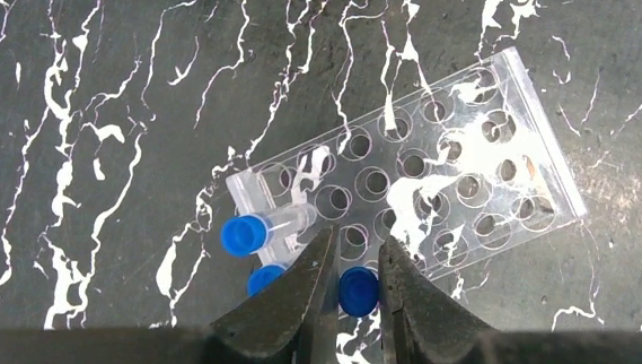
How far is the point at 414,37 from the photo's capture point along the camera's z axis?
23.1 centimetres

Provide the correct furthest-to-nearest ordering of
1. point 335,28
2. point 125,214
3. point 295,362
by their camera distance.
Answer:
point 125,214 > point 335,28 > point 295,362

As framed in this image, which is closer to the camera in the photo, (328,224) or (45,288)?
(328,224)

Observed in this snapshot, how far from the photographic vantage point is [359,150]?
237mm

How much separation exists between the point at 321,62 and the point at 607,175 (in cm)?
14.6

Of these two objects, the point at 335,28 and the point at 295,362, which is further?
the point at 335,28

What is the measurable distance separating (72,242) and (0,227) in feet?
0.143

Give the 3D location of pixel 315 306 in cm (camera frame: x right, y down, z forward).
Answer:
(-0.1, 2.3, 9.0)

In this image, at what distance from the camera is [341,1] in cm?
23.8

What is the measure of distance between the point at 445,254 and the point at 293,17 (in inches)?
5.41

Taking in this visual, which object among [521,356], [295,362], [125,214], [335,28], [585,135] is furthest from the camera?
[125,214]

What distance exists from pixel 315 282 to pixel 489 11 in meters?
0.177

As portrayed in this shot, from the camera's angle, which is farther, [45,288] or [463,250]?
[45,288]

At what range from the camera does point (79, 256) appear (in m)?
0.270

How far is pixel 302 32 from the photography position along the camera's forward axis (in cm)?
24.2

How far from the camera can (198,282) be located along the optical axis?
25.7 cm

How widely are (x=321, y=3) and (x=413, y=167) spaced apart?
0.302 feet

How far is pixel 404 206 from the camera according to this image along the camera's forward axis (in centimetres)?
23.3

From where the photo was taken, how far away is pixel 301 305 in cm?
8.9

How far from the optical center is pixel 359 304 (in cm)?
12.7

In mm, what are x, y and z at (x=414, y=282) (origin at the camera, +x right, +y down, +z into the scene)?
(20, 21, 101)

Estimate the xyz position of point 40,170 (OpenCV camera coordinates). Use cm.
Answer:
(-14.9, -0.6, 27.4)

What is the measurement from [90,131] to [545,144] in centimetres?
23.0
